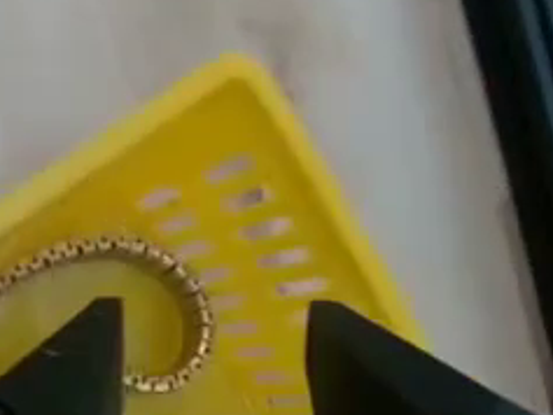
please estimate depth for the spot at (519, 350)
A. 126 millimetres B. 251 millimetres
B
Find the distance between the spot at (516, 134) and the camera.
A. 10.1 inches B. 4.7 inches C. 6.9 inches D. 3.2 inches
A
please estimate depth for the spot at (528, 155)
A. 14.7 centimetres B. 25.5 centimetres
B
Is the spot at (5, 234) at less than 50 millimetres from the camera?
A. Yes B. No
B
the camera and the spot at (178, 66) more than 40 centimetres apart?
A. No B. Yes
A
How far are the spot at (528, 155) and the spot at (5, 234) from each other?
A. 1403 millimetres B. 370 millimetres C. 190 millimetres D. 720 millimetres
C
